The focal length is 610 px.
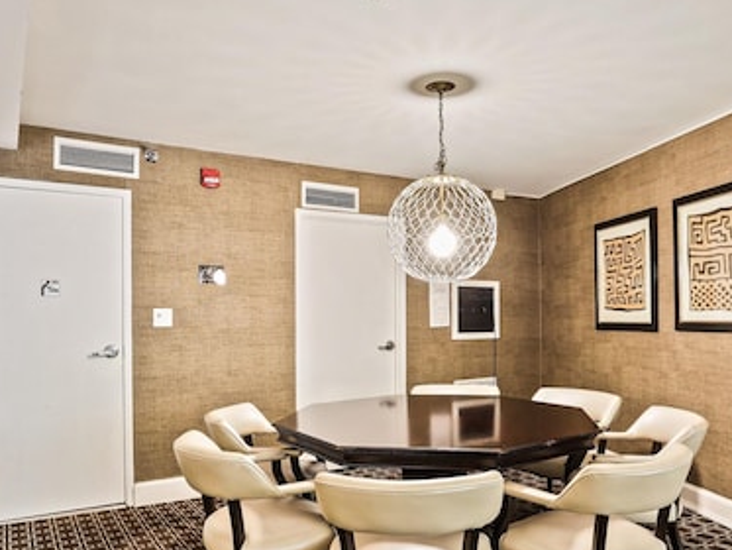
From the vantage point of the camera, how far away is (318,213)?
15.8ft

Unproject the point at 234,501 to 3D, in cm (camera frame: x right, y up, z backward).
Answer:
(-49, -85, -223)

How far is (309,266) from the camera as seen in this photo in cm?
475

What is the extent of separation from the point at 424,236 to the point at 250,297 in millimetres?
1590

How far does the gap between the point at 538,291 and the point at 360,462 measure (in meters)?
3.83

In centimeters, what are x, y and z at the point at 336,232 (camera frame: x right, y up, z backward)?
(-23, 32, -488)

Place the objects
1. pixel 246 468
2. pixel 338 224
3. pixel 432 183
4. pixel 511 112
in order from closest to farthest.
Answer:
pixel 246 468
pixel 432 183
pixel 511 112
pixel 338 224

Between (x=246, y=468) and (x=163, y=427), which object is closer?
(x=246, y=468)

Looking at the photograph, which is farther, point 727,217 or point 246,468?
point 727,217

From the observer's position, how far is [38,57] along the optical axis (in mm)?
3001

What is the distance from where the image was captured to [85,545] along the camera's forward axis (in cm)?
337

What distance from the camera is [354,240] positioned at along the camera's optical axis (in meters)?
4.95

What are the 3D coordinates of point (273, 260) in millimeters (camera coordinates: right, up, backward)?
(-687, 98, -4628)

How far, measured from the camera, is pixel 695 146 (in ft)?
12.8

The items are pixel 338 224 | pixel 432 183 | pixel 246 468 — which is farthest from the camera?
pixel 338 224

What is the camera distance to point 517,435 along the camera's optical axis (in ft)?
8.29

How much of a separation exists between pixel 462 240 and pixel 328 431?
4.27 feet

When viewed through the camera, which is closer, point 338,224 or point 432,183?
point 432,183

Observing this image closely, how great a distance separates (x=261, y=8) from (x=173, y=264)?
7.30ft

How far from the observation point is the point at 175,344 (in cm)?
426

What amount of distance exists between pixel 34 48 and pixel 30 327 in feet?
5.75

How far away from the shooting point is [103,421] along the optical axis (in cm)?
399

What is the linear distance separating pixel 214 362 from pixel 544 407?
234 centimetres
